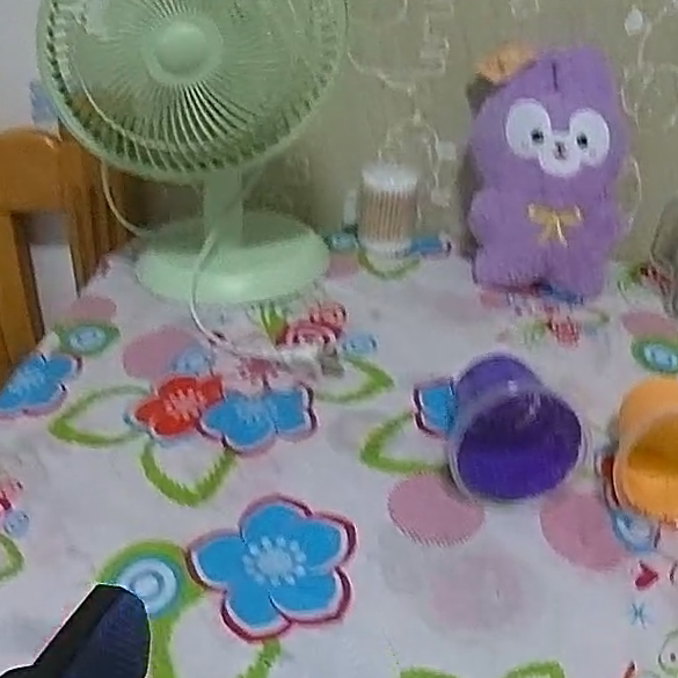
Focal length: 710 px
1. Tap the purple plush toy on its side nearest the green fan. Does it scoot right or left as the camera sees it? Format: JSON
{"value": "right"}
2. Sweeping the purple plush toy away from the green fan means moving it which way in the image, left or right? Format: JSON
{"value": "right"}
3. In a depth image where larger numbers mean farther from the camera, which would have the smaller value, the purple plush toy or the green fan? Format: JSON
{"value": "the green fan"}
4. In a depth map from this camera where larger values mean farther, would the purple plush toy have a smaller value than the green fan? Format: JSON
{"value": "no"}
